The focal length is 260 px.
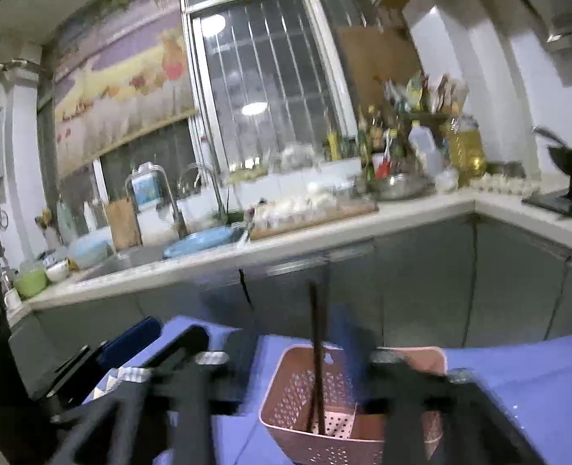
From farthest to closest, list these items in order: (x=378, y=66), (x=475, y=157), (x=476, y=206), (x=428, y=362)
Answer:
(x=378, y=66) → (x=475, y=157) → (x=476, y=206) → (x=428, y=362)

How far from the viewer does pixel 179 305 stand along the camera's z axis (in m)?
0.714

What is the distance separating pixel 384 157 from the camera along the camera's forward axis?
3.505 ft

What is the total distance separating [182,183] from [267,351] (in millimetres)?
986

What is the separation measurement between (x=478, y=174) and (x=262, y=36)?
1.334 metres

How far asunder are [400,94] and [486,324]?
3.197 ft

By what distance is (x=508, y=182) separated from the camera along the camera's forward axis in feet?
2.026

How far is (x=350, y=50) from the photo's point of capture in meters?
1.076

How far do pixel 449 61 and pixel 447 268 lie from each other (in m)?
0.938

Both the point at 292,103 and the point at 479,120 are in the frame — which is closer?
the point at 479,120

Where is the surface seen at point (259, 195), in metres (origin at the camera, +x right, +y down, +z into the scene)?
(-0.120, -0.167, 1.158)

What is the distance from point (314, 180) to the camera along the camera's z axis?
1.145m

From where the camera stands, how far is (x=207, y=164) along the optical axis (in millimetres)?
1198

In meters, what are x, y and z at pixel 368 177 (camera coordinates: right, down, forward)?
(0.367, -0.248, 1.093)

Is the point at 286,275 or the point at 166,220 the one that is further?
the point at 166,220

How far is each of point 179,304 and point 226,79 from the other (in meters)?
1.183

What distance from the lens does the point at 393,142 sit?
3.217 ft

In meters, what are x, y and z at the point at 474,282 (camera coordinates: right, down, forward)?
(0.656, 0.166, 0.712)

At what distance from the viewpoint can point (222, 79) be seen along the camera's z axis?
122.4 cm

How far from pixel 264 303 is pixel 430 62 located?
52.65 inches

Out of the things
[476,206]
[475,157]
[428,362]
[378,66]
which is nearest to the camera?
[428,362]

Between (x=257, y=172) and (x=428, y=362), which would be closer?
(x=428, y=362)

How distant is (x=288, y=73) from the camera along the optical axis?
4.098ft
